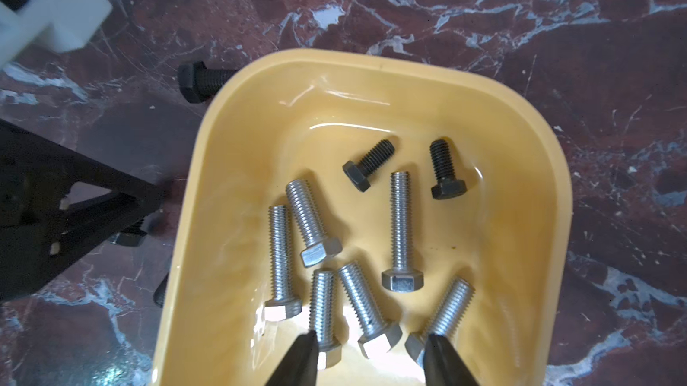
If the jaws kept going straight ahead, would they pass within 2 inches of the silver bolt at [322, 246]? Return a boolean.
true

If the jaws kept going straight ahead, would they pass within 1 inch of the shallow yellow plastic storage box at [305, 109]? Return a boolean.
false

If the jaws kept going straight ahead, would they pass within 1.3 inches of the black bolt at [357, 172]? Return a boolean.
true

What is the depth gap between the gripper fingertips and the silver bolt at [322, 246], along the approach direction only? Tell me briefly.
About 2.8 inches.

What distance is the shallow yellow plastic storage box from the camera at? Answer in a sentence.
It's 7.0 inches away.

